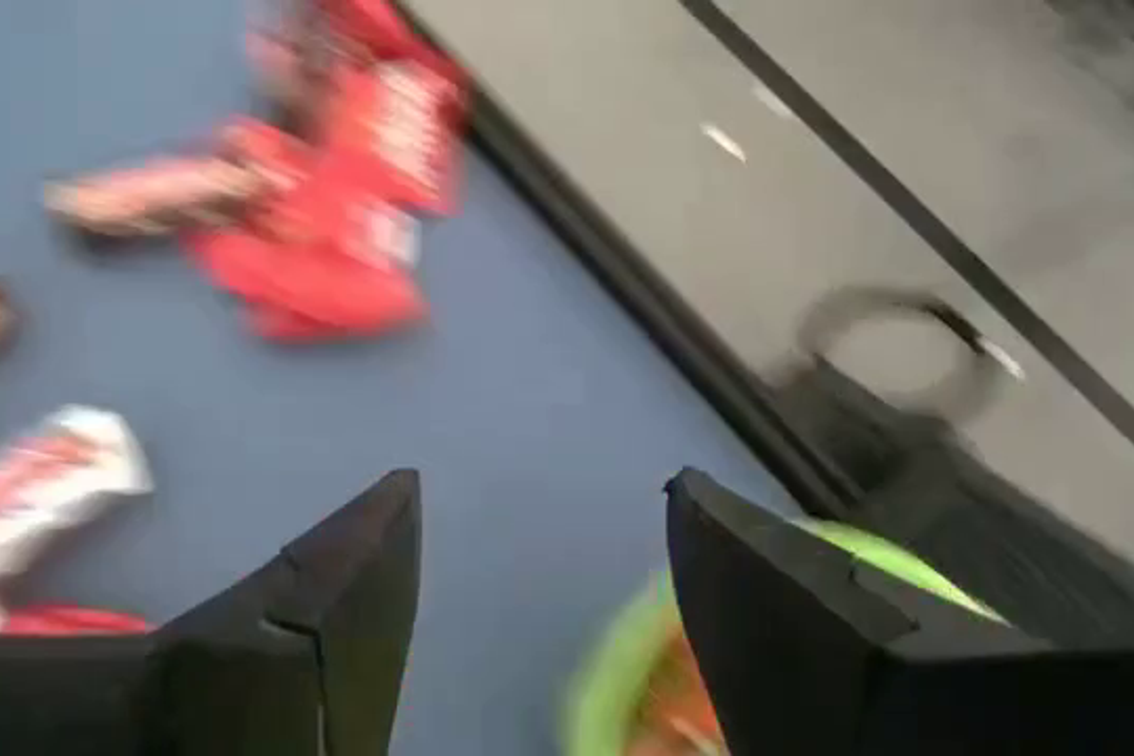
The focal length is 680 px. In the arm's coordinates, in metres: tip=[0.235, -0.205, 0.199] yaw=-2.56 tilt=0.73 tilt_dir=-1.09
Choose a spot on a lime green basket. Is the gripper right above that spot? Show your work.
Lime green basket: pixel (599, 706)
Going straight down, the gripper lands at: (465, 589)
Gap right in the image ≈ 0.032 m
Gap up in the image ≈ -0.038 m
Image right, in the arm's axes = (cos(yaw), sin(yaw)) = (cos(-2.56), sin(-2.56)) = (-0.836, -0.549)
Image up, in the arm's axes = (-sin(yaw), cos(yaw)) = (0.549, -0.836)
Move = gap right × image right + gap up × image up = 0.032 × (-0.836, -0.549) + (-0.038) × (0.549, -0.836) = (-0.048, 0.014) m
Target = tip + move = (0.235, -0.205) + (-0.048, 0.014) = (0.187, -0.191) m
Distance to move = √((-0.048)² + 0.014²) = 0.050 m
Lined up (within 0.02 m)? 0.050 ≥ 0.02, so no
